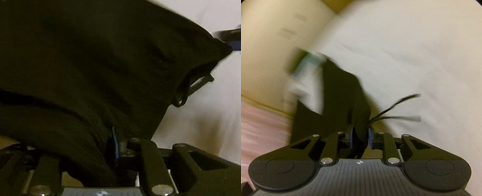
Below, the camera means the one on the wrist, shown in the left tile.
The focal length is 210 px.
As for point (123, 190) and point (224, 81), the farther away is point (224, 81).
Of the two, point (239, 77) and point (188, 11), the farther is point (188, 11).
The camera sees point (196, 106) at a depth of 38.8 centimetres.
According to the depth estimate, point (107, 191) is 6.4 centimetres from the camera.
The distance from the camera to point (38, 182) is 6.5 centimetres.
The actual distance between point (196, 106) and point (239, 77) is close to 14.0 centimetres.
